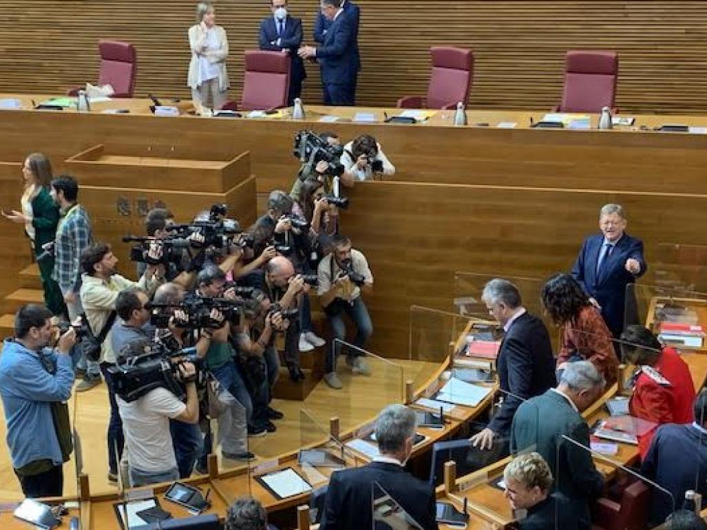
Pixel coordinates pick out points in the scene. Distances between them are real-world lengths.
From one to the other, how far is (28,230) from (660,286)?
423 centimetres

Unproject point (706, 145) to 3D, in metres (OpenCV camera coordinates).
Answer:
(2.43, -0.82, 7.76)

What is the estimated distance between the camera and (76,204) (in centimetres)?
751

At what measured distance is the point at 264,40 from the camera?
1027 centimetres

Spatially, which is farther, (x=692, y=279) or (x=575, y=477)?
(x=692, y=279)

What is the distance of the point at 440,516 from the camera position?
455 centimetres

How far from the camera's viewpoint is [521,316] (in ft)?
16.9

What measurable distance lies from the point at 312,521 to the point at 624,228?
3.29m

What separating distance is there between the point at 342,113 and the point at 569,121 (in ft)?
5.98

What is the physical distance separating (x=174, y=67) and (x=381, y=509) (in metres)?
8.42

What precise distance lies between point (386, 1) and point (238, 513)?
7.88m

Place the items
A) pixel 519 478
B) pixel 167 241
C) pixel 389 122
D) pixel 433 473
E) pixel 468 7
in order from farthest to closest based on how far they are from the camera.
pixel 468 7 > pixel 389 122 > pixel 167 241 > pixel 433 473 > pixel 519 478

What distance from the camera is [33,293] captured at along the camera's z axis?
27.0 ft

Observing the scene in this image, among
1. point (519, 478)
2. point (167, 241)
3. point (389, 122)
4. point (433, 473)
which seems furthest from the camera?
point (389, 122)

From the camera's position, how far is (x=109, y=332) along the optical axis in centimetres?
578

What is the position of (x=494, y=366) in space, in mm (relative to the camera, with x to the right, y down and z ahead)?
(780, 561, 6220)

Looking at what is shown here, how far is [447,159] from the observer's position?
8.32 metres

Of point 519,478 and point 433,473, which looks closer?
point 519,478

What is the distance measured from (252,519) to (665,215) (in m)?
4.55

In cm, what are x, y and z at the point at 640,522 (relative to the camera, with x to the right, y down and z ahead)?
(120, 107, 469)

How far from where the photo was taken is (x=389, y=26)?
10.9 m

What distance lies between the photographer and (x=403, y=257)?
26.2 feet

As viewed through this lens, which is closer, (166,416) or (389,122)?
(166,416)
